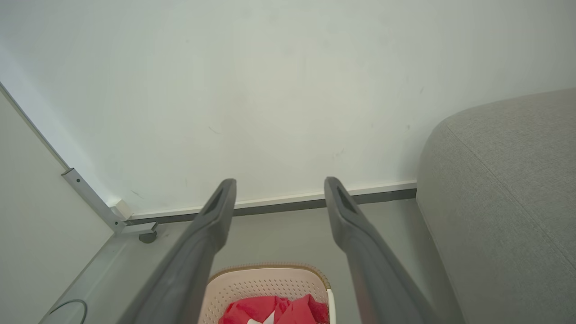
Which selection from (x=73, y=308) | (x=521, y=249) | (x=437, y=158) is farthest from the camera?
(x=73, y=308)

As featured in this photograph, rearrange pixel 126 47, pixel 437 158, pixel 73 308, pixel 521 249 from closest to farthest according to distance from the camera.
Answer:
pixel 521 249 → pixel 437 158 → pixel 126 47 → pixel 73 308

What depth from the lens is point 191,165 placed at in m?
0.753

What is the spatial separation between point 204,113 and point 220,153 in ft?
0.434

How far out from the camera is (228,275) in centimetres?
51.2

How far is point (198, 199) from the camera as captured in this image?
0.842 meters

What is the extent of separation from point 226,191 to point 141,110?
731 mm

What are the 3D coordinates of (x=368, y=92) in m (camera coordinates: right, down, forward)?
(0.194, -0.213, 0.538)

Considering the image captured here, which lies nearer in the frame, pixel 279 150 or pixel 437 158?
pixel 437 158

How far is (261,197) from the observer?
2.613 ft

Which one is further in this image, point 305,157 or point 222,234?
point 305,157

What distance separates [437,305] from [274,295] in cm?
35.2

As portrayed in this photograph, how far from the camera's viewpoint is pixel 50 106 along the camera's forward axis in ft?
2.287

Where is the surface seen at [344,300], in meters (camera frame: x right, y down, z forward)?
(0.130, 0.288, 0.518)

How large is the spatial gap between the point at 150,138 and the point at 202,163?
0.589 ft

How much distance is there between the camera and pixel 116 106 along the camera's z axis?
667mm

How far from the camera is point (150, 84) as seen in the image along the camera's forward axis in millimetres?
611

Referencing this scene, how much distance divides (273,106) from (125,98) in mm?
451

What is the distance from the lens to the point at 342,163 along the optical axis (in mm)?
663

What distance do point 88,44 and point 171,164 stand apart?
1.294 feet

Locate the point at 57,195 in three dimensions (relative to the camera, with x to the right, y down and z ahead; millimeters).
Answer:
(-758, 54, 691)

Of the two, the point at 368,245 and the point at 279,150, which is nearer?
the point at 368,245

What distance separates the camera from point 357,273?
7.3 centimetres
